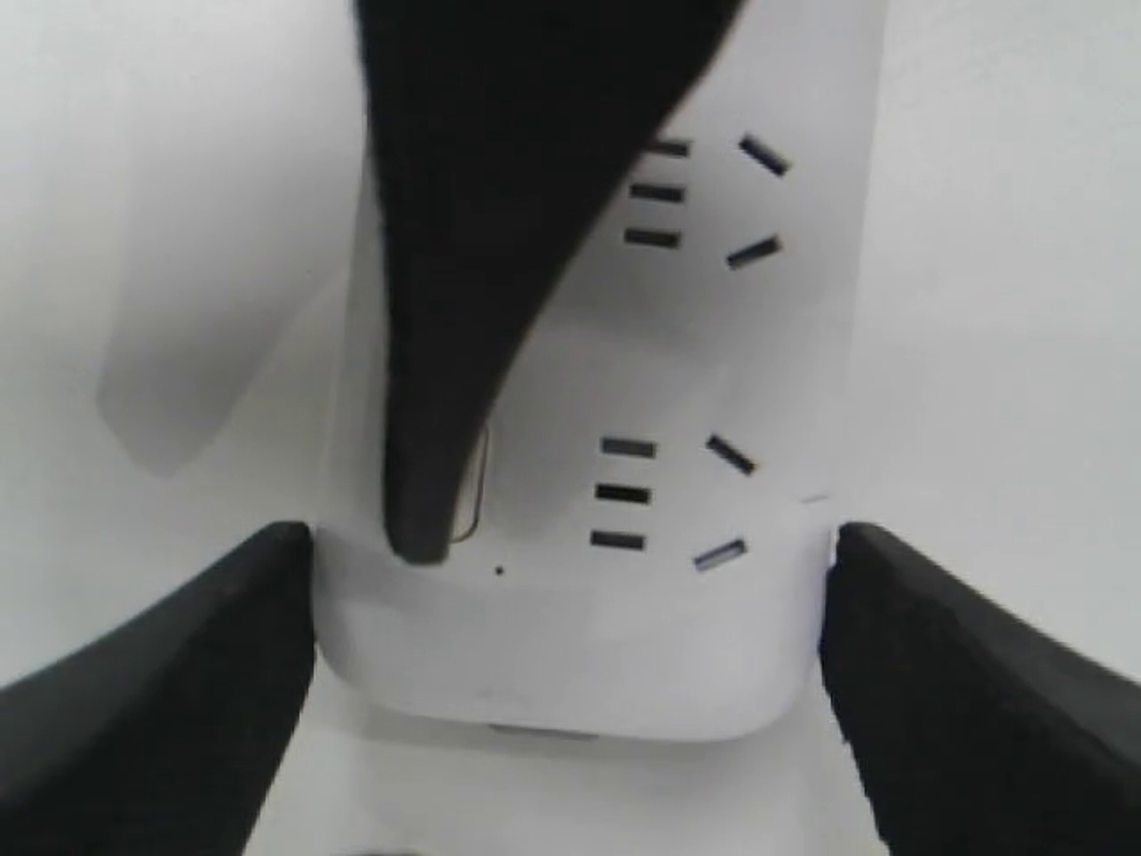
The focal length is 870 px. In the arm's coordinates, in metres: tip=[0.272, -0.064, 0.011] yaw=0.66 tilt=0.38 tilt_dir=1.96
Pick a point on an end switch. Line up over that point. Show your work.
End switch: at (476, 502)
Spot straight below the gripper: (579, 622)
Error right in the image ≈ -0.014 m
Error up in the image ≈ 0.017 m
Image right, in the arm's axes = (cos(yaw), sin(yaw)) = (cos(0.66), sin(0.66)) = (0.790, 0.613)
Image up, in the arm's axes = (-sin(yaw), cos(yaw)) = (-0.613, 0.790)
Move = error right × image right + error up × image up = -0.014 × (0.790, 0.613) + 0.017 × (-0.613, 0.790) = (-0.021, 0.005) m
New position = tip + move = (0.272, -0.064) + (-0.021, 0.005) = (0.251, -0.059) m
Distance to move = √((-0.021)² + 0.005²) = 0.022 m
Lined up to begin with (within 0.02 m)? 0.022 ≥ 0.02, so no
